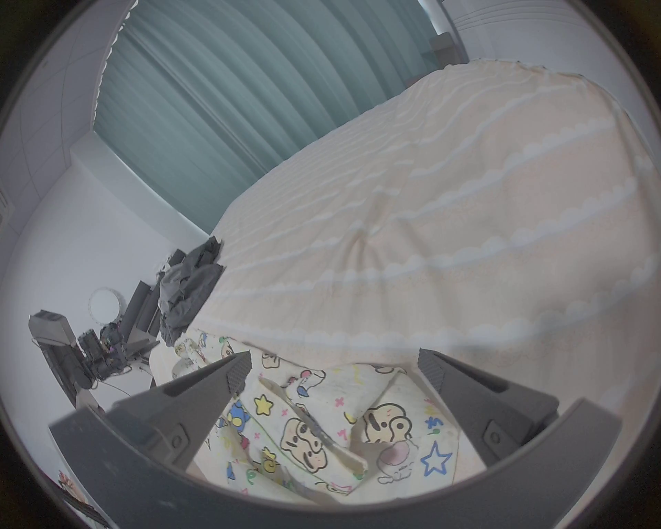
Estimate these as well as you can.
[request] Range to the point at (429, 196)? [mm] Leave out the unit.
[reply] 202
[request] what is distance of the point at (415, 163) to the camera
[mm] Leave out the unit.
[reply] 249
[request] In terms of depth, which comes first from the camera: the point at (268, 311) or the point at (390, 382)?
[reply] point at (390, 382)
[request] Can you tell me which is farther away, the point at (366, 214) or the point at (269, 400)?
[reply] point at (366, 214)
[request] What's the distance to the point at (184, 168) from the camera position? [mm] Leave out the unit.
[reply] 1474
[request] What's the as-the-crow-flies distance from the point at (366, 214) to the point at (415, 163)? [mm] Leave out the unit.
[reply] 120
